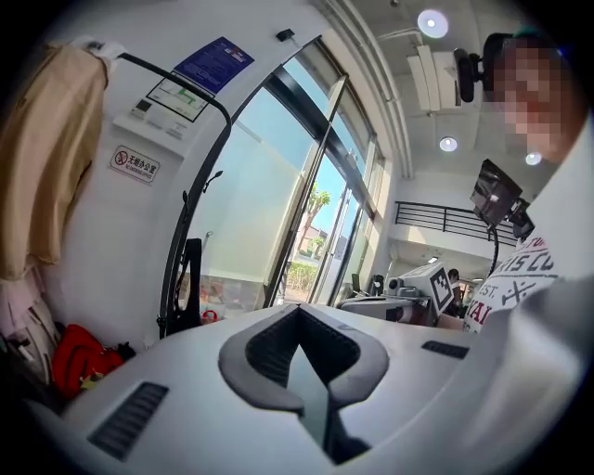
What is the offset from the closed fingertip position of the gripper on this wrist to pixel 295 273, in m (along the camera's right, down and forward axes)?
(-0.031, 0.401, 1.635)

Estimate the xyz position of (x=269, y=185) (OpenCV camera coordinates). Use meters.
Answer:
(-0.271, -0.513, 1.307)

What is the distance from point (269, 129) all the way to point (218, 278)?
1.50 metres

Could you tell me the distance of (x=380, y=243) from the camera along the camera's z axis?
3344mm

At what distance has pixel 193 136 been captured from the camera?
50.9 cm

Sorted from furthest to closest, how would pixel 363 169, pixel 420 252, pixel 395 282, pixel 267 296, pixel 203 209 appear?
pixel 420 252, pixel 363 169, pixel 267 296, pixel 203 209, pixel 395 282

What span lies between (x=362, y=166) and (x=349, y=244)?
1721 mm

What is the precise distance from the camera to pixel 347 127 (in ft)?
6.84

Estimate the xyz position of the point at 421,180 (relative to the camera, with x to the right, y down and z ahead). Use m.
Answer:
(4.168, -1.918, 3.601)

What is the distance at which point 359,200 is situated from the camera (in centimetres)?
266.0

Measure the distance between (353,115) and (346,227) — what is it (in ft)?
7.59

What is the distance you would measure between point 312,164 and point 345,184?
37.03 inches

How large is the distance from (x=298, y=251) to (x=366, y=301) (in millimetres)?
1548

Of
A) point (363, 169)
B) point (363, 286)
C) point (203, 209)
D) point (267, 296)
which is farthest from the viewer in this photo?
point (363, 286)

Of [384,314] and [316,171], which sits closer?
[384,314]

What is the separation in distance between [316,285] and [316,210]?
1134 millimetres

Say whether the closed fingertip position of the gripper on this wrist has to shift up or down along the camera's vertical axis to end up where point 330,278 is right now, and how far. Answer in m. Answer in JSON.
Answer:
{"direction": "down", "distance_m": 0.680}

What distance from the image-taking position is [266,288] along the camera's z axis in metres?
1.43

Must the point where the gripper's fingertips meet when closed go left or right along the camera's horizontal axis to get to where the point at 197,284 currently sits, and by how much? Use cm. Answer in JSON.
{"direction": "left", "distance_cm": 39.5}

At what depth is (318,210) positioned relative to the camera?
183.5 centimetres

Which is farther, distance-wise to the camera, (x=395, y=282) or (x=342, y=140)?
(x=342, y=140)

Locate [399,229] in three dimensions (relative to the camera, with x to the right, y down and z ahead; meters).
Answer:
(3.146, -0.244, 3.770)

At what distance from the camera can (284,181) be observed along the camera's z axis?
55.75 inches

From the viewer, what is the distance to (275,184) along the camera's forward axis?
1349 millimetres

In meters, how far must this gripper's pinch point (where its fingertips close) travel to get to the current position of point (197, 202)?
0.56

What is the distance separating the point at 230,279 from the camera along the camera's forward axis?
121.8 cm

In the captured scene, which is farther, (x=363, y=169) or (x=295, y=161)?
(x=363, y=169)
